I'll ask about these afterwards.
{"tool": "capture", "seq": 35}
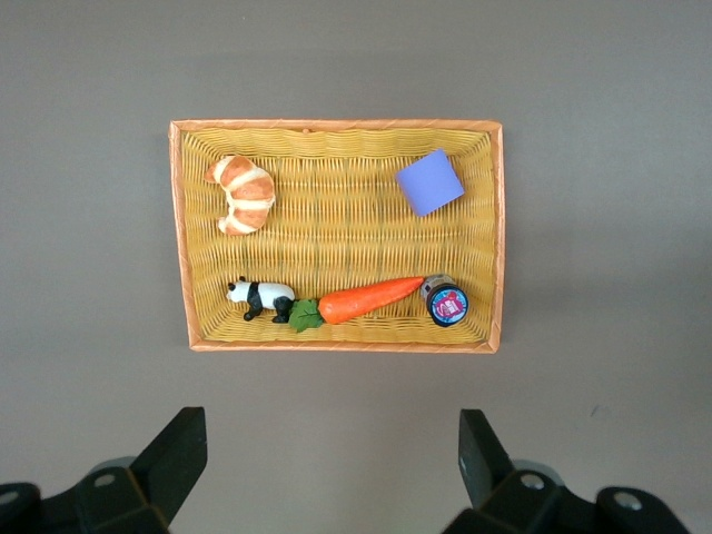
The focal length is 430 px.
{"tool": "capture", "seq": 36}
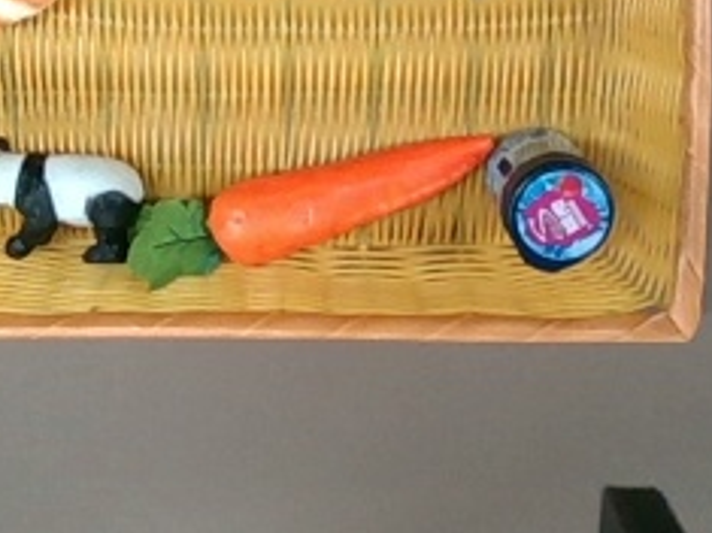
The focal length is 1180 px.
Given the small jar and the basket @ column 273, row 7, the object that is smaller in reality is the small jar.
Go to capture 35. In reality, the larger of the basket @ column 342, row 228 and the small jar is the basket.
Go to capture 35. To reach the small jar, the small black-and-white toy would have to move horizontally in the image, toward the right.
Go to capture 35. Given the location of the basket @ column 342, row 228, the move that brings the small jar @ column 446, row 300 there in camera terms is 12.5 cm left, 9.2 cm up and 7.6 cm forward.
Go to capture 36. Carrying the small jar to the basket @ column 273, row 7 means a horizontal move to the left in the frame.
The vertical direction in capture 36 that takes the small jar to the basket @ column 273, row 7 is up.
